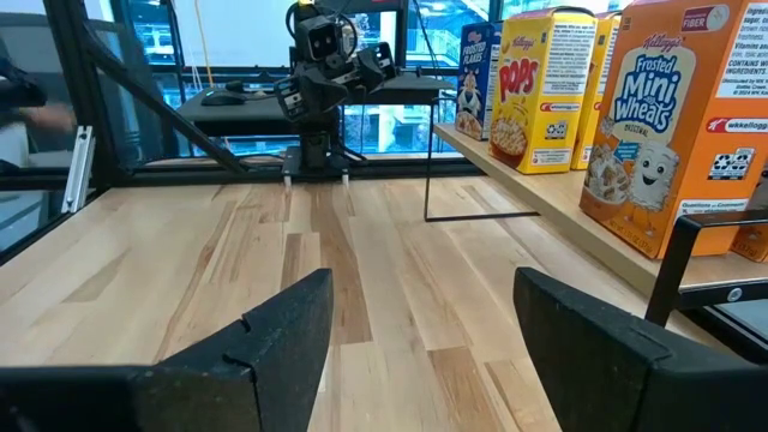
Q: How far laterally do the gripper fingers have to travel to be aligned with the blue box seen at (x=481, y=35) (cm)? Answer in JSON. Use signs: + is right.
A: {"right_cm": 8.9}
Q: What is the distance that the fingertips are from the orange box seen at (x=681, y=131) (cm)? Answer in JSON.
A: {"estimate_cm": 15.3}
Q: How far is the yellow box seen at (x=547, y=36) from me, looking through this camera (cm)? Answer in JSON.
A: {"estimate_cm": 28.2}
